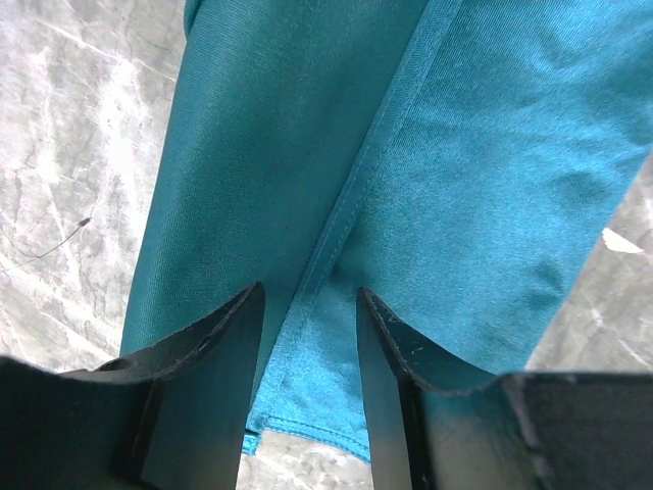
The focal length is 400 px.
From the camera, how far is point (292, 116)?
0.440ft

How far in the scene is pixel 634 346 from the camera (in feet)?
0.593

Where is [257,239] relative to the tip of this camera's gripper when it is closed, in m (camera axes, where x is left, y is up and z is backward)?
(0.019, 0.021, -0.001)

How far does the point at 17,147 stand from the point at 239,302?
0.098m

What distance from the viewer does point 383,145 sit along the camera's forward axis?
0.140m

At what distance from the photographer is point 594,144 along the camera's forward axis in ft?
0.478

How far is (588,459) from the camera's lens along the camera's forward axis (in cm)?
2.9

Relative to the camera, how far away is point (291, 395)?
0.178 meters

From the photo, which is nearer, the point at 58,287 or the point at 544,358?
the point at 58,287

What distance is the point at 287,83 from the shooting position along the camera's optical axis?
0.423 ft

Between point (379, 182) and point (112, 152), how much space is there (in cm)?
9.5

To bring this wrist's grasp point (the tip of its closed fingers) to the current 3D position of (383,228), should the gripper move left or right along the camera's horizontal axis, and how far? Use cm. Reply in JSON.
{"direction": "right", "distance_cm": 2.8}

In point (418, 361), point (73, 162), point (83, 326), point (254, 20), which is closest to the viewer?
point (418, 361)

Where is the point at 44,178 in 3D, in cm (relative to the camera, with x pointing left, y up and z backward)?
(10.1, 2.5, -14.2)

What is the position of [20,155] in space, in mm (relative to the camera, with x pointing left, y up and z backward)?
(107, 32, -139)

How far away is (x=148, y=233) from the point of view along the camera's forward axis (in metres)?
0.149

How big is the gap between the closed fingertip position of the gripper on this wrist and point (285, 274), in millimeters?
14

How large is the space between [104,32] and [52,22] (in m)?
0.016

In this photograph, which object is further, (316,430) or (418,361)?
(316,430)

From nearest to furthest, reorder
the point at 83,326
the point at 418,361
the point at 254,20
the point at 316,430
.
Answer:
the point at 418,361 → the point at 254,20 → the point at 83,326 → the point at 316,430

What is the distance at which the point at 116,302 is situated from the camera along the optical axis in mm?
162

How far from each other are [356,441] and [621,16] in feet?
0.644

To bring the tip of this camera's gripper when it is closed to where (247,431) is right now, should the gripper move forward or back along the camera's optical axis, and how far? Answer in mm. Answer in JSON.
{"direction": "forward", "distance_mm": 33}

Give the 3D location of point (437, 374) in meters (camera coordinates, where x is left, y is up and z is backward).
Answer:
(-0.020, -0.023, -0.071)

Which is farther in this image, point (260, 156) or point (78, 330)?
point (78, 330)

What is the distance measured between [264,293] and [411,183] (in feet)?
0.230

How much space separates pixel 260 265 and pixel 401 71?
0.085 meters
